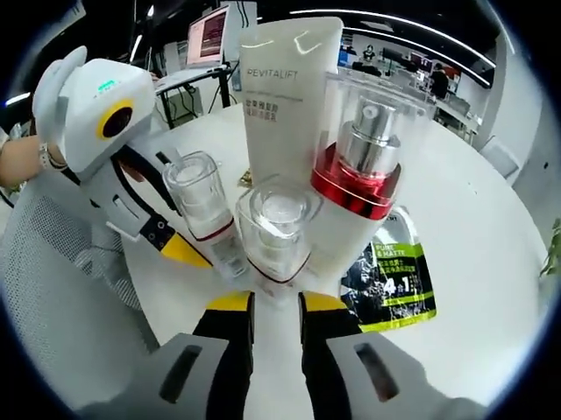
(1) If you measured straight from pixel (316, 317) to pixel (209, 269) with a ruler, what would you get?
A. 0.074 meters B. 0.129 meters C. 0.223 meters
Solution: B.
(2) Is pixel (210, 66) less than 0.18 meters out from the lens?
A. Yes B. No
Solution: B.
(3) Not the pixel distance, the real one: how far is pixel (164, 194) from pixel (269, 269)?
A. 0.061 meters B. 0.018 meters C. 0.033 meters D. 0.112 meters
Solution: D.
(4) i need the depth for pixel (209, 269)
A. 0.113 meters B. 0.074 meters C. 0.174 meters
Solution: C.
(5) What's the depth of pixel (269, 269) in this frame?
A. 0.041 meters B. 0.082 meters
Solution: B.
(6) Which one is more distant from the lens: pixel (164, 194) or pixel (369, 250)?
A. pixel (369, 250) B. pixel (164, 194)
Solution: A.
